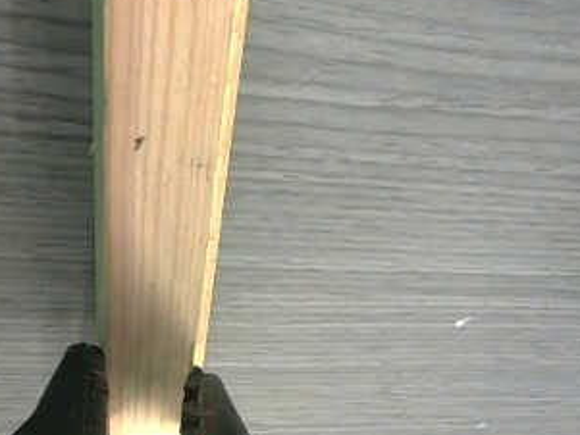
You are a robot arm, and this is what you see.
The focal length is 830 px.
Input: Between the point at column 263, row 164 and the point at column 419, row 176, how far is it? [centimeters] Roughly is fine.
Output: about 3 cm
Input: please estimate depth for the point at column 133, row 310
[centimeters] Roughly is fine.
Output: about 12 cm
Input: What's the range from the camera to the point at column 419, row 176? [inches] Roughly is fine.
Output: about 6 in
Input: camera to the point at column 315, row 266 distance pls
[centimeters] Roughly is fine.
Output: about 16 cm
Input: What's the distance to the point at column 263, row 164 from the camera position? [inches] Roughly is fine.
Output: about 6 in
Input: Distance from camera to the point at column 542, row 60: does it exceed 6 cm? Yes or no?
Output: yes
